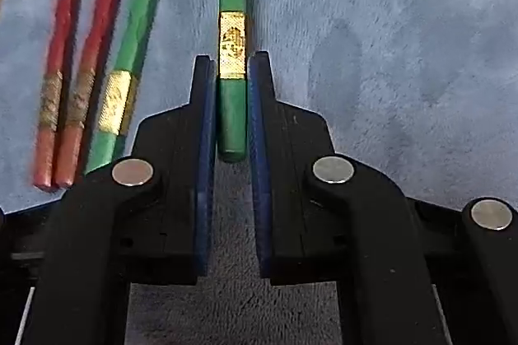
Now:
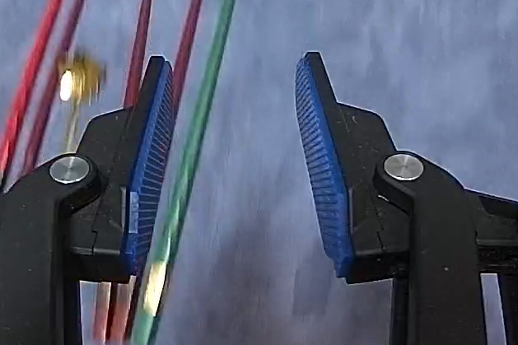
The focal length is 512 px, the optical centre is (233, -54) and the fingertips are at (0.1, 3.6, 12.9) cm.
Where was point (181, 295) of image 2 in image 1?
[153, 103]
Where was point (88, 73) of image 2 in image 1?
out of view
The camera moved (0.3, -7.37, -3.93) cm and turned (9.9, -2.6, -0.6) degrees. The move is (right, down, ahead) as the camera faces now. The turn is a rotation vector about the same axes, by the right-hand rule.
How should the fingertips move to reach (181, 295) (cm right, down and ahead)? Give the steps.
In image 1: (153, 103)
Lens distortion: too large to triangulate
Depth ≈ 18.3 cm
Right of the camera ≈ -2.3 cm
Down from the camera ≈ 15.1 cm
From the fingertips = (right, down, depth) − fingertips = (-2.3, 15.1, 18.3) − (0.1, 3.6, 12.9) = (-2.4, 11.5, 5.4) cm
Is that point where the fingertips would close? no
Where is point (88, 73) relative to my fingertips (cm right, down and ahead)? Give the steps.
In image 1: out of view, so can't triangulate
Depth ≈ 26.3 cm
Right of the camera ≈ -7.9 cm
Down from the camera ≈ 6.9 cm
From the fingertips = (right, down, depth) − fingertips = (-7.9, 6.9, 26.3) − (0.1, 3.6, 12.9) = (-8.0, 3.3, 13.4) cm
Is that point where the fingertips would close? no
